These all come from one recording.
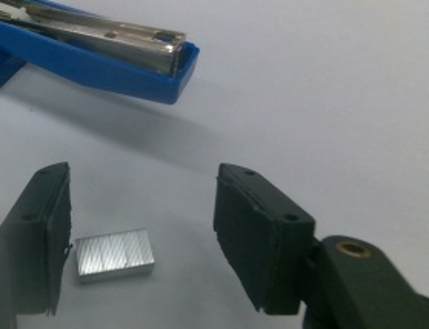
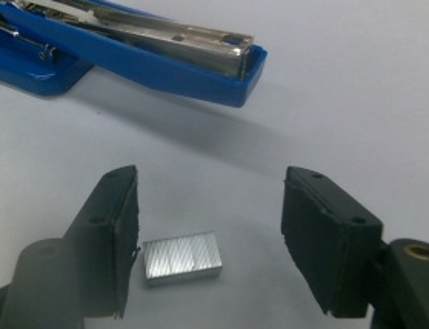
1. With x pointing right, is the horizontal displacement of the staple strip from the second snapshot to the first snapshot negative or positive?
Negative.
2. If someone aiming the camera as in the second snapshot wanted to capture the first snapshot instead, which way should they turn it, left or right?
Right.
